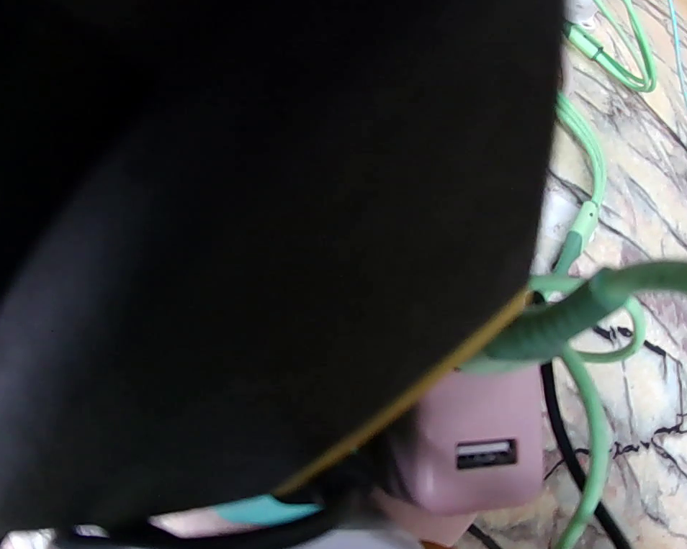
How far back from the point at (420, 22) is the pink plug at pixel (485, 416) along the optical axis?
approximately 0.058 metres
How far back from the point at (410, 248) is the point at (682, 511) along the optical axis?
approximately 0.134 metres
How far back from the point at (392, 337) is the point at (605, 386) along the optical axis?
approximately 0.138 metres
